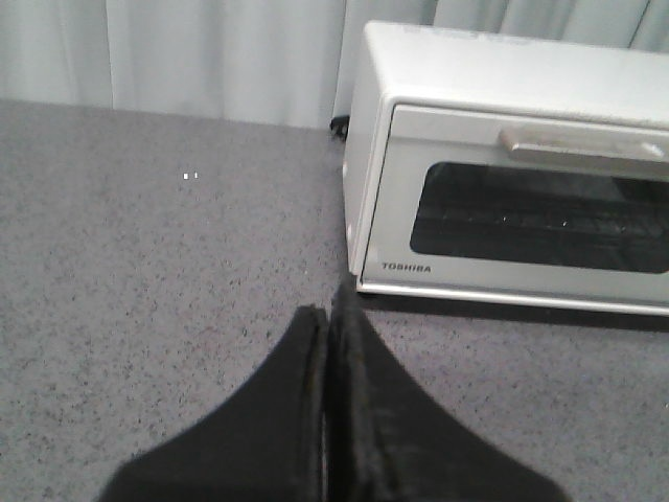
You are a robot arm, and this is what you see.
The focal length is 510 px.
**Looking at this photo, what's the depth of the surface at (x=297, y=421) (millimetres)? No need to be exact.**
70

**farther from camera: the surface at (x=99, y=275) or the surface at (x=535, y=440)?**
surface at (x=99, y=275)

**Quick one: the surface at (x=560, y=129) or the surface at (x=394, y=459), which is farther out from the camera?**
surface at (x=560, y=129)

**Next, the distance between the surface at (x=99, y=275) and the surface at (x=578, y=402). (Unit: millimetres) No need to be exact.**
409

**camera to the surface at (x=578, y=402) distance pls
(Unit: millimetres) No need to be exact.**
396

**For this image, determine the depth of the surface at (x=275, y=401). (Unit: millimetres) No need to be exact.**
77

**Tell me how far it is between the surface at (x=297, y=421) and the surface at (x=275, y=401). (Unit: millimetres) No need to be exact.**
8

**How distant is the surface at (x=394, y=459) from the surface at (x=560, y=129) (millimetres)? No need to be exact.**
325

